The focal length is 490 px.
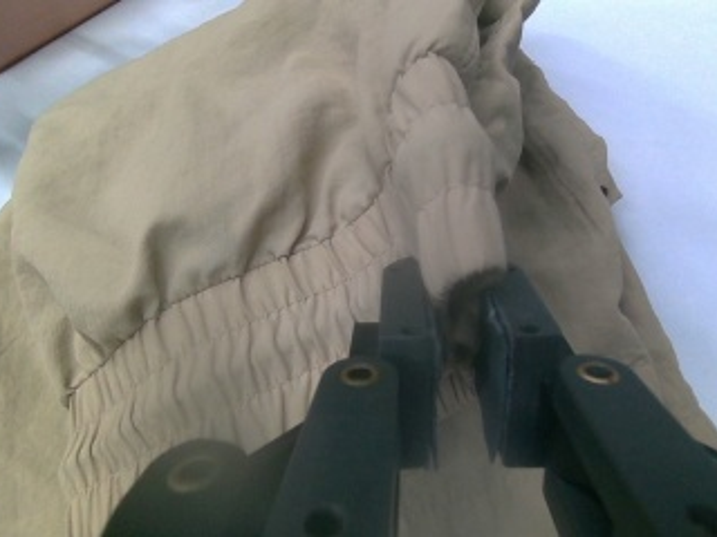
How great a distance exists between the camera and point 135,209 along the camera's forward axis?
19.5cm

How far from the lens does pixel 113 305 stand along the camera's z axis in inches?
7.26

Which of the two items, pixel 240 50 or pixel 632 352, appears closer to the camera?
pixel 632 352

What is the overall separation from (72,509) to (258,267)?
10.1cm

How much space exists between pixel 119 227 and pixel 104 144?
4.2cm

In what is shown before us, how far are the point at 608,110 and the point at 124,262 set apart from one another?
8.86 inches

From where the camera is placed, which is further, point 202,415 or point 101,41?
point 101,41

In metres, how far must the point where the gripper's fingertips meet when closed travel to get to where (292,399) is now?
0.075

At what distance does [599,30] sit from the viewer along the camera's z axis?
10.20 inches

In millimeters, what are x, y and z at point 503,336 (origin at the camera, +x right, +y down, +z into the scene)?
(24, 11, 78)

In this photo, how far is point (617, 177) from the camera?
0.206 m

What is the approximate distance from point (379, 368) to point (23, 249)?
193 millimetres

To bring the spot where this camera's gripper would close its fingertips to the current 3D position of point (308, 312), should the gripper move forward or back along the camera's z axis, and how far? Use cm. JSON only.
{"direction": "forward", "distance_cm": 6.0}

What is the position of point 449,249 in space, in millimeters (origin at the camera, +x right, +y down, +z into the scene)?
(18, -4, 94)

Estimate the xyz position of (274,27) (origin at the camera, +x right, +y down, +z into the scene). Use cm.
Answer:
(-3.4, -10.0, 20.5)

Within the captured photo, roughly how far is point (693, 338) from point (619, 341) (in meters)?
0.039

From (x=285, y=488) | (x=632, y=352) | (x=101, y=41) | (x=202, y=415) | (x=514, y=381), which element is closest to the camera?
(x=285, y=488)

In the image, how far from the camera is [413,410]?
78 millimetres

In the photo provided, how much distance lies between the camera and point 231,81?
0.203 meters

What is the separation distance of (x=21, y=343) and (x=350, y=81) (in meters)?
0.169

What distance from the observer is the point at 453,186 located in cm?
9.6

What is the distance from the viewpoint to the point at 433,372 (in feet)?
0.255

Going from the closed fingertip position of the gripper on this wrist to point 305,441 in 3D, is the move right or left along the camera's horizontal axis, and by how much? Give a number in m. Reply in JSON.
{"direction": "left", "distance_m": 0.026}

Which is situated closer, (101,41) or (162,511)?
(162,511)

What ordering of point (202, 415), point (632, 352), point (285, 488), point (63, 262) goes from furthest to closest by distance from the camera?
1. point (63, 262)
2. point (202, 415)
3. point (632, 352)
4. point (285, 488)

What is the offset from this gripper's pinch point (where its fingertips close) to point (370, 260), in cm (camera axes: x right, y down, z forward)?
(-1.5, -1.1, 5.7)

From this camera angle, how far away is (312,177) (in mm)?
184
